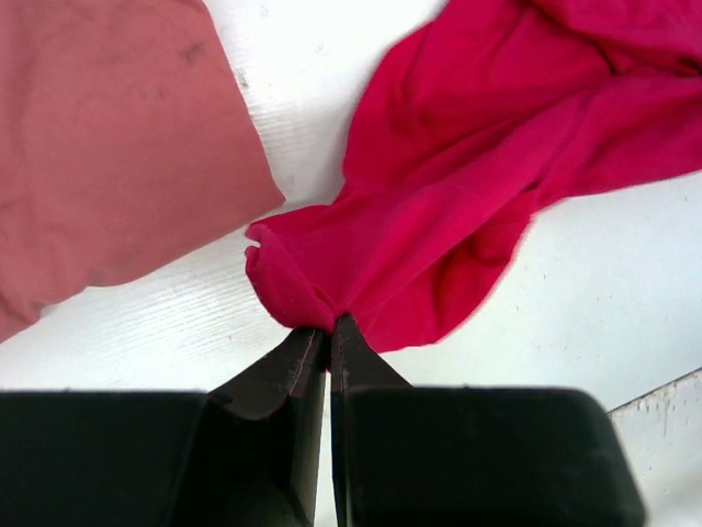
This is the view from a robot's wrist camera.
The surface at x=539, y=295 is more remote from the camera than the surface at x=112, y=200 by 0.168 metres.
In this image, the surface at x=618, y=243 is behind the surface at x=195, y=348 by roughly 0.100 metres.
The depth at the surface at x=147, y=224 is 0.250 metres.
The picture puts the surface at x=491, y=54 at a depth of 0.327 metres.
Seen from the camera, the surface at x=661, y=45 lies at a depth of 0.336 metres.
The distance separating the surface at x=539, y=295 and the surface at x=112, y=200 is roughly 0.366 metres.
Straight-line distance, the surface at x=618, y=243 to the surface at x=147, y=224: 0.425 metres.
